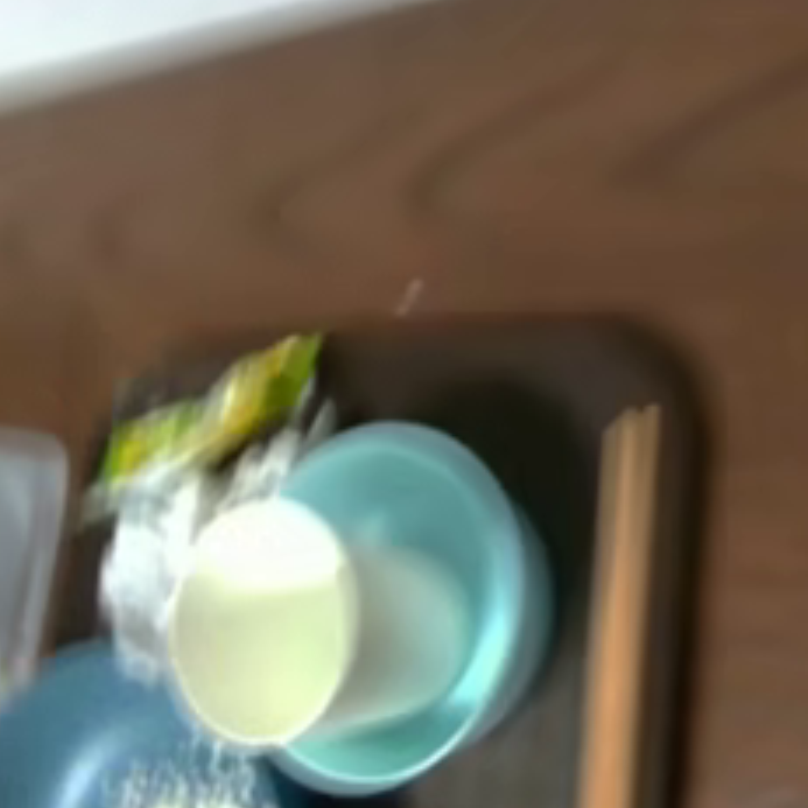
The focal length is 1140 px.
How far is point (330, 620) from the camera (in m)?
0.346
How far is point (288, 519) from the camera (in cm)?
35.8
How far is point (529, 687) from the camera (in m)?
0.401
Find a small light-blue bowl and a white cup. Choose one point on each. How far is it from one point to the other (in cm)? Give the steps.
Small light-blue bowl: at (390, 480), depth: about 40.0 cm
White cup: at (320, 631), depth: about 34.7 cm
Difference in the image plane: about 4.5 cm
Depth difference = 40.0 - 34.7 = 5.3 cm
Straight-line distance = sqrt(difference in the image plane^2 + depth difference^2) = sqrt(4.5^2 + 5.3^2) = 7.0 cm
